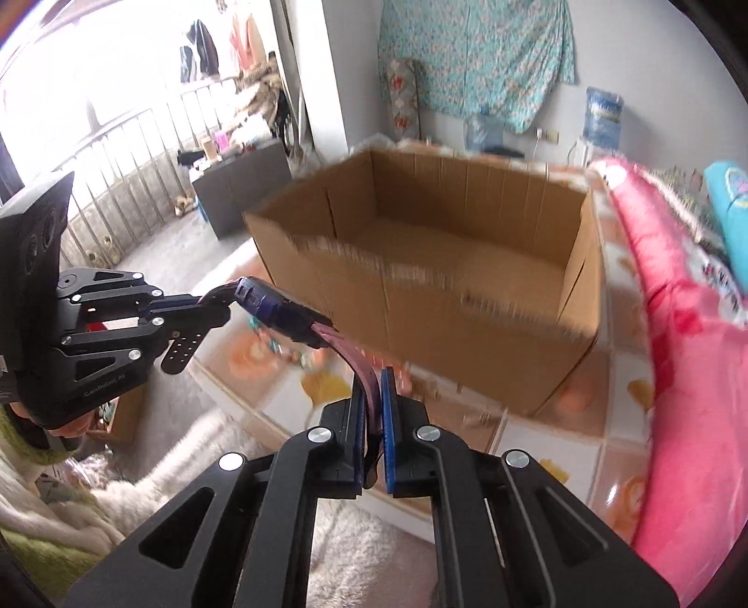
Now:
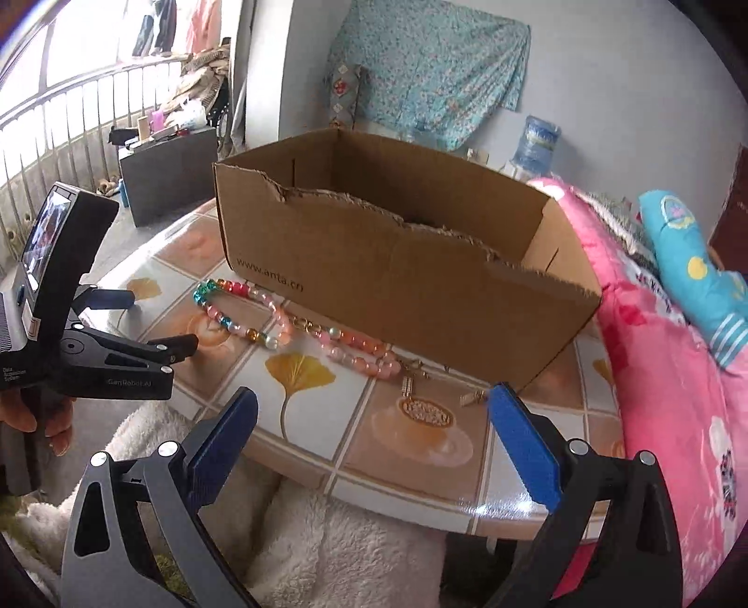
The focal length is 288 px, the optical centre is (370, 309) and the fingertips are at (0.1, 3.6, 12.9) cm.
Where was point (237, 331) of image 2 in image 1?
[281, 353]
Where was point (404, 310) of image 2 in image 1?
[409, 336]
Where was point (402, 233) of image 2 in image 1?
[385, 279]
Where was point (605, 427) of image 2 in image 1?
[625, 461]
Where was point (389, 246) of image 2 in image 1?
[378, 284]
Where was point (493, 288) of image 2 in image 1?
[475, 324]
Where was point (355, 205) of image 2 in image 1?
[345, 256]
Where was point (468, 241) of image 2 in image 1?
[440, 286]
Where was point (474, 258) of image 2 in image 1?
[450, 300]
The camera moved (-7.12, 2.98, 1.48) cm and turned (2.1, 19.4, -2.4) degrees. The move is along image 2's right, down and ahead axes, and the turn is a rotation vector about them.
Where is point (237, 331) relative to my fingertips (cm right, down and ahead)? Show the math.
Match in image 1: (281, 353)
Lens distortion: small
Without the rotation = (281, 353) rotated by (-2.1, -19.4, 2.4) degrees = (153, 367)
Shift in x = 153 − 237 = -84 px
Pixels from centre = 153 − 370 = -217 px
Depth = (focal length × move right − pixels from centre × move ahead) ÷ shift = (288 × (-7.12) − (-217) × 1.48) ÷ (-84) = (-2050.56 − (-321.16)) ÷ (-84) = -1729.4 ÷ (-84) = 20.6 cm
Right of the camera ≈ -10.4 cm
Down from the camera ≈ 1.8 cm
From the fingertips = (right, down, depth) − fingertips = (-10.4, 1.8, 20.6) − (0.1, 3.6, 12.9) = (-10.5, -1.8, 7.7) cm
Would the fingertips close on that exact spot? no
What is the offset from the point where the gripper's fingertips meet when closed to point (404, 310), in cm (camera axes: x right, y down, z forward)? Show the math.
Match in image 1: (409, 336)
Lens distortion: small
Without the rotation = (409, 336) rotated by (-2.1, -19.4, 2.4) degrees = (309, 347)
Shift in x = 309 − 404 = -95 px
Pixels from centre = 309 − 370 = -61 px
Depth = (focal length × move right − pixels from centre × move ahead) ÷ shift = (288 × (-7.12) − (-61) × 1.48) ÷ (-95) = (-2050.56 − (-90.28)) ÷ (-95) = -1960.28 ÷ (-95) = 20.6 cm
Right of the camera = (x − centre x) × depth ÷ focal length = (404 − 370) × 20.6 ÷ 288 = 2.4 cm
Down from the camera = (y − centre y) × depth ÷ focal length = (310 − 309) × 20.6 ÷ 288 = 0.1 cm
From the fingertips = (right, down, depth) − fingertips = (2.4, 0.1, 20.6) − (0.1, 3.6, 12.9) = (2.3, -3.5, 7.7) cm
Would the fingertips close on that exact spot? no
